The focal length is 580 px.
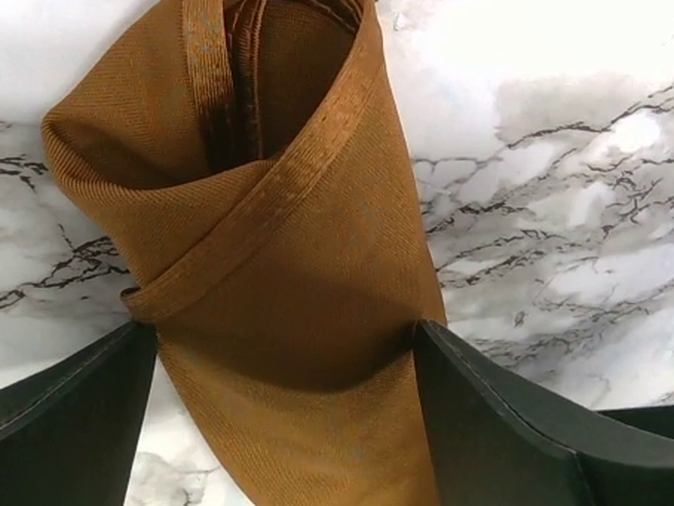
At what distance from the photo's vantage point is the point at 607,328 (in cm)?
24.0

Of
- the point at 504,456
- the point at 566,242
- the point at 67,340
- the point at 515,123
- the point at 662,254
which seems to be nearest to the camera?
the point at 504,456

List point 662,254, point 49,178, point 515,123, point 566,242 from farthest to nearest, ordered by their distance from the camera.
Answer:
1. point 662,254
2. point 566,242
3. point 515,123
4. point 49,178

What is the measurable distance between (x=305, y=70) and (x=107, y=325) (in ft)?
0.260

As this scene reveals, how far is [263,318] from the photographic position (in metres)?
0.130

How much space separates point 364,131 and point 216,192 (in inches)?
1.26

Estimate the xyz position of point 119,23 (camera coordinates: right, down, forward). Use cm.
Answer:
(-4.2, -4.5, 11.1)

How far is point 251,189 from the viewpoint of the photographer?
0.109 metres

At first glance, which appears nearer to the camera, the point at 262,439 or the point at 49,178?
the point at 49,178

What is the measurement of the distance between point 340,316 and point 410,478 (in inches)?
2.69

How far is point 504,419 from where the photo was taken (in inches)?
3.37

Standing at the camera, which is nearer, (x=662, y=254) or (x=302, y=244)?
(x=302, y=244)

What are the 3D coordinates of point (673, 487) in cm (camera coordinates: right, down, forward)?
(2.7, 1.9, 4.7)

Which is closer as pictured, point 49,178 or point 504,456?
point 504,456

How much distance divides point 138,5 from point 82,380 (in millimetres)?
72

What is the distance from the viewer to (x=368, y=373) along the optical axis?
15.0cm

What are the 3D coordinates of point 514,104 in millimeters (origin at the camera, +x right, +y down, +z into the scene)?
(48, -40, 161)

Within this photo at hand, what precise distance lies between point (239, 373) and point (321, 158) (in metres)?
0.058

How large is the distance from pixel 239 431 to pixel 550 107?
0.123m

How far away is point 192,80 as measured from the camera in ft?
0.362

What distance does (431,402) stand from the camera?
134 mm

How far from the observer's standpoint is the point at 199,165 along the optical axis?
0.123 metres

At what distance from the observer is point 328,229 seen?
0.122 meters
